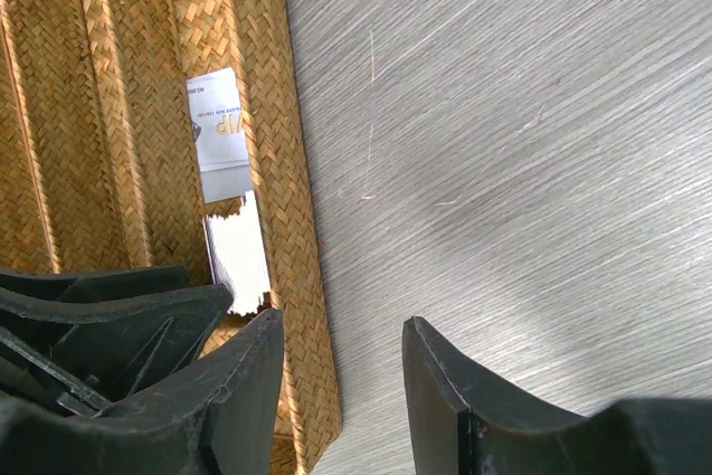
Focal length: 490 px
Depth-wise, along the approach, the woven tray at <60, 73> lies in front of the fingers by 9.2 inches.
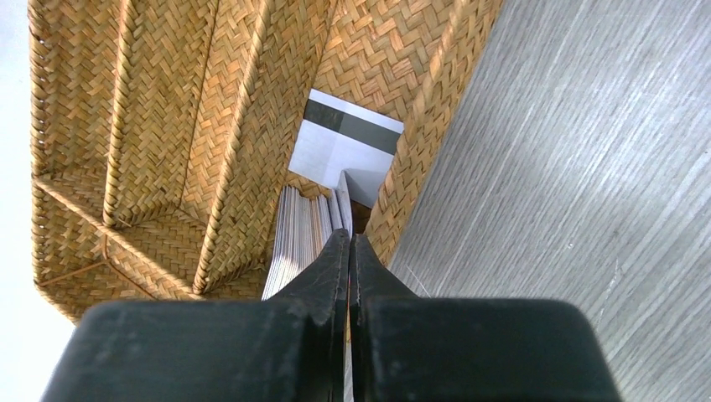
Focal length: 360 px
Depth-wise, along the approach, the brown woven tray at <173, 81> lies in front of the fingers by 4.9 inches.
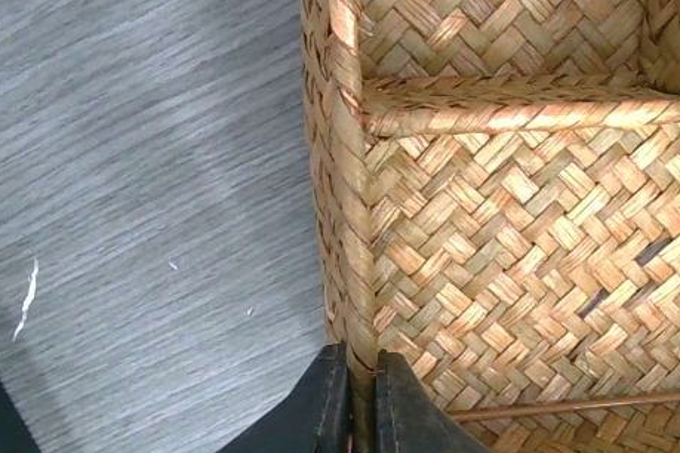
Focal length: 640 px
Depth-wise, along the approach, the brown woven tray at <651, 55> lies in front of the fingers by 2.4 inches.
